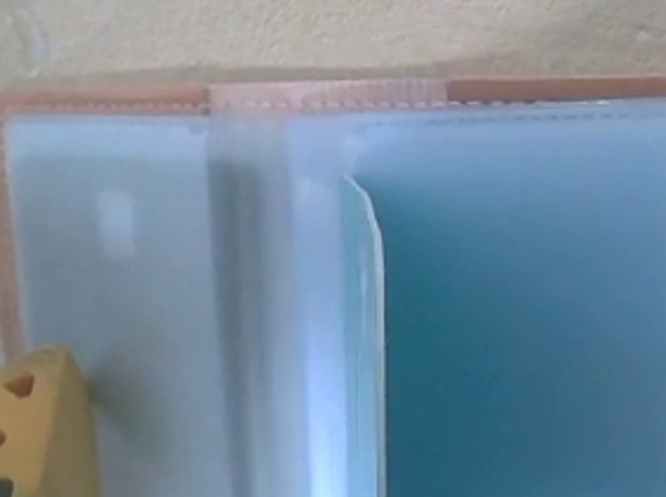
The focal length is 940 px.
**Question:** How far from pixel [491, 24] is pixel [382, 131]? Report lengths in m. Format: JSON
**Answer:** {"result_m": 0.020}

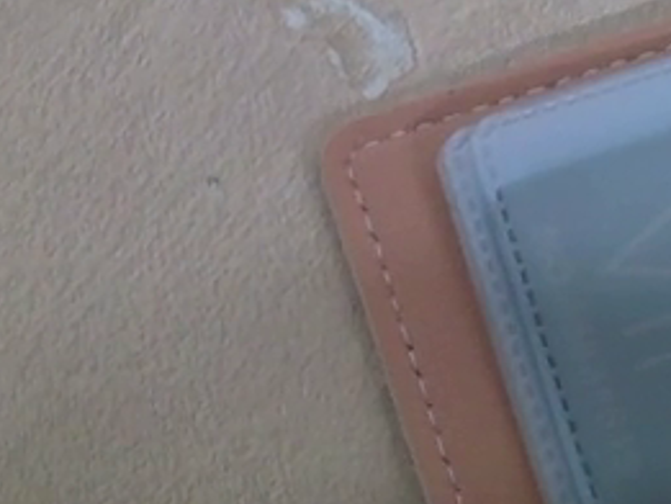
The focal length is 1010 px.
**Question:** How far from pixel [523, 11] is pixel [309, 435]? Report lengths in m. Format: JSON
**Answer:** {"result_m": 0.052}

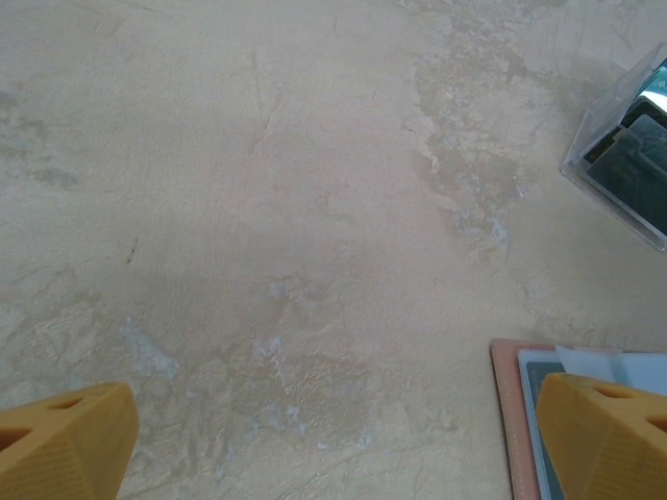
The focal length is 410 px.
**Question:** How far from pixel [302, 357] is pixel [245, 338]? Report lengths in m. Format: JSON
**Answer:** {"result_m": 0.030}

